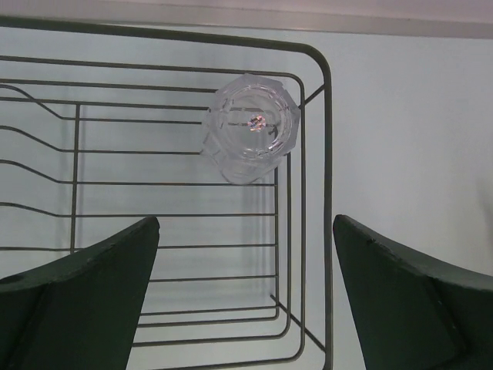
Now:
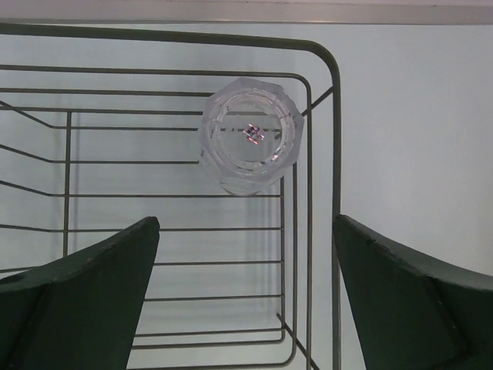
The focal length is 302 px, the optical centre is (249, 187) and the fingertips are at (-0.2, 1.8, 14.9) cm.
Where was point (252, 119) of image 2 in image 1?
[250, 114]
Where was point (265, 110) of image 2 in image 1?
[262, 106]
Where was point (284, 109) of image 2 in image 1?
[283, 102]
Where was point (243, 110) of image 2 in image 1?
[241, 106]
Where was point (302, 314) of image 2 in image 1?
[295, 292]
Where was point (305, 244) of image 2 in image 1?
[297, 229]
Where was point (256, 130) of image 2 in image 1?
[259, 120]
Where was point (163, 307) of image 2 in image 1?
[164, 287]
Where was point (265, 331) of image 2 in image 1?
[260, 308]
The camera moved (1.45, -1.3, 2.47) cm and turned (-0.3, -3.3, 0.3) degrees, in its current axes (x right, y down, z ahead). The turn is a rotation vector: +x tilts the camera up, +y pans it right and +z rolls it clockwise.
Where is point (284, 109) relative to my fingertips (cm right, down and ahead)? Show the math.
Match in image 1: (283, 102)
Lens distortion: small
Without the rotation = (283, 102) rotated by (0.3, 3.3, -0.3) degrees = (300, 99)
Shift in x = 300 - 284 = 16 px
Pixels from centre = 300 - 249 = 51 px
Depth = (focal length × move right - pixels from centre × move ahead) / shift = (302 × 1.45 - 51 × 2.47) / 16 = (437.9 - 125.97) / 16 = 311.93 / 16 = 19.5 cm
Right of the camera = (x - centre x) × depth / focal length = (284 - 249) × 19.5 / 302 = 2.3 cm
Down from the camera = (y - centre y) × depth / focal length = (109 - 187) × 19.5 / 302 = -5.0 cm
From the fingertips = (right, down, depth) - fingertips = (2.3, -5.0, 19.5) - (-0.2, 1.8, 14.9) = (2.5, -6.8, 4.6) cm
Would the fingertips close on that exact spot? no
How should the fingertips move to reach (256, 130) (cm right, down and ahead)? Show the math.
Match in image 1: (259, 120)
Lens distortion: small
Without the rotation = (259, 120) rotated by (0.3, 3.3, -0.3) degrees = (276, 118)
Shift in x = 276 - 256 = 20 px
Pixels from centre = 276 - 249 = 27 px
Depth = (focal length × move right - pixels from centre × move ahead) / shift = (302 × 1.45 - 27 × 2.47) / 20 = (437.9 - 66.69) / 20 = 371.21 / 20 = 18.6 cm
Right of the camera = (x - centre x) × depth / focal length = (256 - 249) × 18.6 / 302 = 0.4 cm
Down from the camera = (y - centre y) × depth / focal length = (130 - 187) × 18.6 / 302 = -3.5 cm
From the fingertips = (right, down, depth) - fingertips = (0.4, -3.5, 18.6) - (-0.2, 1.8, 14.9) = (0.6, -5.3, 3.7) cm
Would the fingertips close on that exact spot? no
